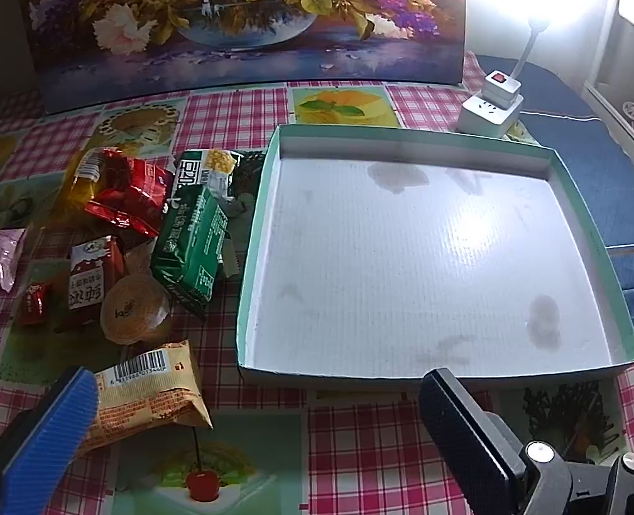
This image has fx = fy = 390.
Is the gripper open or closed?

It is open.

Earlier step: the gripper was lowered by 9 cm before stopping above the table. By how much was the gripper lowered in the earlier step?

9 cm

0.3 metres — is the checked table at <374, 473> closer than that to the camera? Return JSON.

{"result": true}

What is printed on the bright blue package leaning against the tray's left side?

That package is green, not blue.

Of pixel <129, 255> and pixel <399, 78>, which sits deeper in the scene? Return JSON.

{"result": "pixel <399, 78>"}

what depth is the green-rimmed tray at <581, 216> at
Give it in metres. Return JSON.

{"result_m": 0.301}

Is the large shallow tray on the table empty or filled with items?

The large shallow tray is empty.

Which of these two is further from the camera: pixel <136, 181>, pixel <26, 84>? Return JSON.

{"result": "pixel <26, 84>"}

